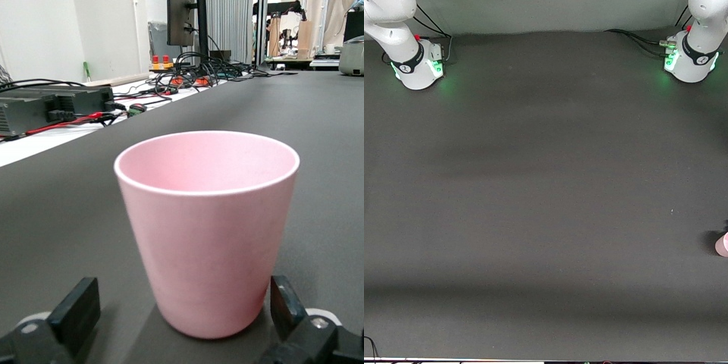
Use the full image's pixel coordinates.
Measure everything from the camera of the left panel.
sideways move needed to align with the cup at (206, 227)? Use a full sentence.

The left-right offset of the cup at (206, 227) with respect to the end effector is 0.011 meters to the right.

